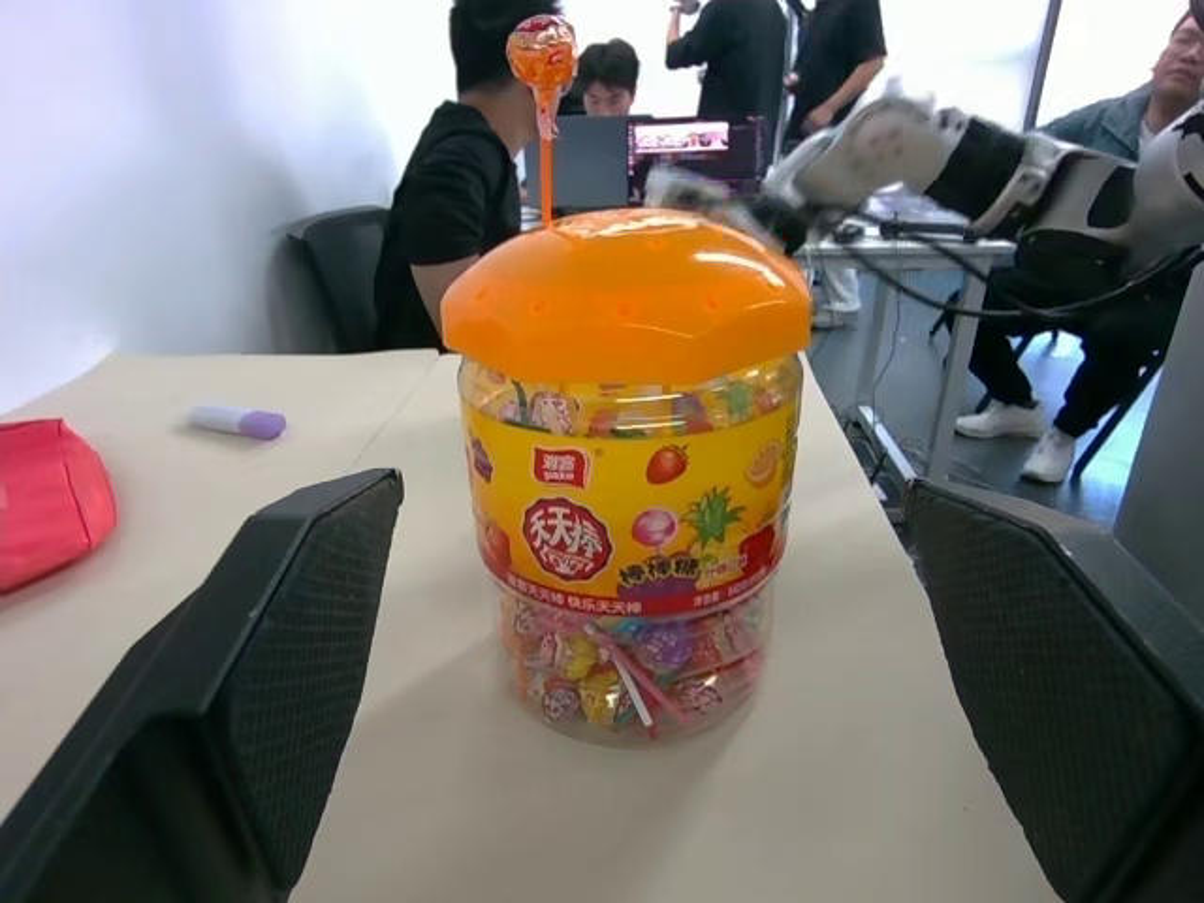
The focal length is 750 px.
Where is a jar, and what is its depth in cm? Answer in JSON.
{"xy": [629, 339], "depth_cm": 20.8}
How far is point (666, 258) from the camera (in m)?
0.223
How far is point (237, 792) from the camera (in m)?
0.060
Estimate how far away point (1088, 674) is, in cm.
6.5
